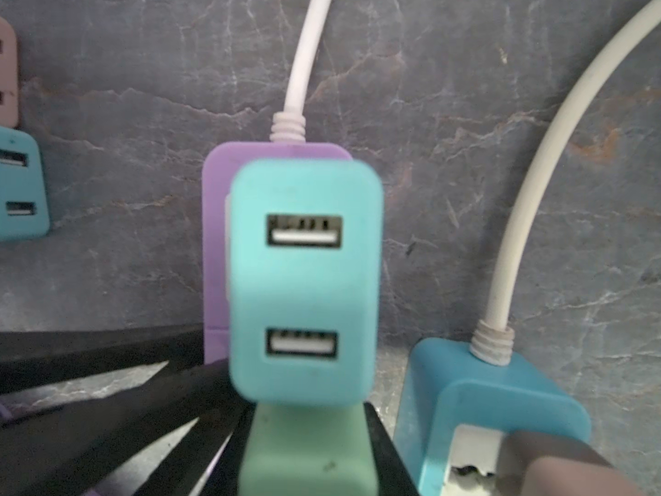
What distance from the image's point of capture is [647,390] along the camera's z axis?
0.137 m

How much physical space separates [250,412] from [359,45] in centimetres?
12.4

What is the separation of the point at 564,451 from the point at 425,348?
4.7 centimetres

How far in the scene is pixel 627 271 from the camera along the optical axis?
13.1 centimetres

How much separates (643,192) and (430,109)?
0.282 ft

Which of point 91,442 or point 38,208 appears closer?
point 91,442

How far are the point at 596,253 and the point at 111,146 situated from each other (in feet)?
0.652

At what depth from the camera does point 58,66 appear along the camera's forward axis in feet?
0.385

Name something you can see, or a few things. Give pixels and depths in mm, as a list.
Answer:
- brownish-pink plug (567, 481): 86 mm
- green plug (304, 472): 55 mm

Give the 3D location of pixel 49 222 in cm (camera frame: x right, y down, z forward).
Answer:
(-12.2, -1.1, 12.4)

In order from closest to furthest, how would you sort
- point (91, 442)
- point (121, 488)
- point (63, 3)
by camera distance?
point (91, 442) → point (63, 3) → point (121, 488)

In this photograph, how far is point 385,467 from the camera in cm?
7.3

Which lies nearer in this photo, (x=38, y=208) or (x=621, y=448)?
(x=38, y=208)

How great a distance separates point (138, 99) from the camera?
12.0cm

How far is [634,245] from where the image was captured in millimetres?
130

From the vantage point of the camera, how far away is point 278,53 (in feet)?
0.390

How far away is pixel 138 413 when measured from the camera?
0.214 feet

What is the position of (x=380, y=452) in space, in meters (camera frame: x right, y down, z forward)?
(0.012, 0.046, 0.077)
